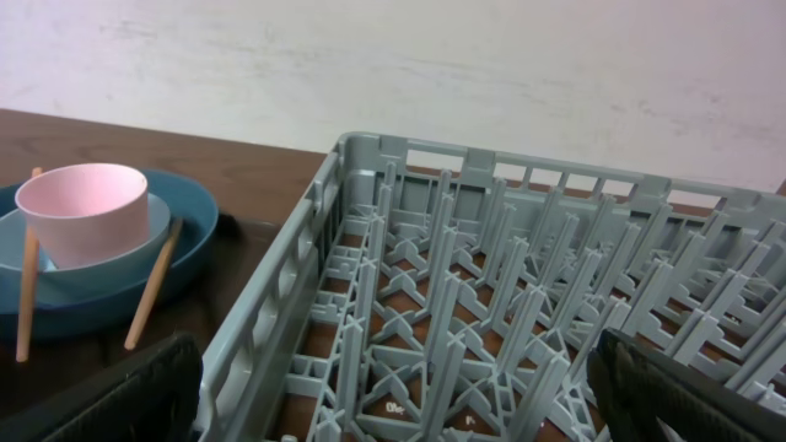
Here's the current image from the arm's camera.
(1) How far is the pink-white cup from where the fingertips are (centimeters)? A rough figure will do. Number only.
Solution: 31
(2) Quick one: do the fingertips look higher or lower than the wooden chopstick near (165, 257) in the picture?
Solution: lower
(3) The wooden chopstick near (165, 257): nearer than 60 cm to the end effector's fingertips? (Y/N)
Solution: Y
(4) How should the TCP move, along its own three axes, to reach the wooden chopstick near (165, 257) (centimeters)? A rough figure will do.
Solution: left: 16; down: 7; forward: 17
